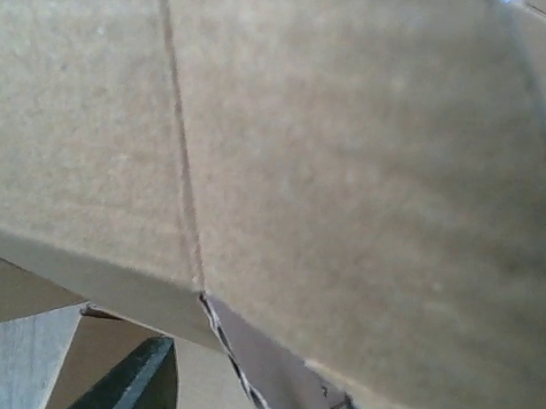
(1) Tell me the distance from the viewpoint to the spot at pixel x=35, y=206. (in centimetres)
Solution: 6.9 centimetres.
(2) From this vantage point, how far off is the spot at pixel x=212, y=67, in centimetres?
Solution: 4.3 centimetres.
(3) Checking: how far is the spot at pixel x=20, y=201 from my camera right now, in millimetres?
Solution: 70 millimetres.
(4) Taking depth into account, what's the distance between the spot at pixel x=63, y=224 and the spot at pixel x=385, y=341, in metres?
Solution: 0.051 metres.
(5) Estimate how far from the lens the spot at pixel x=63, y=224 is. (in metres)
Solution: 0.068 metres.
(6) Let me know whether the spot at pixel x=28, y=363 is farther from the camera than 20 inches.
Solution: No.
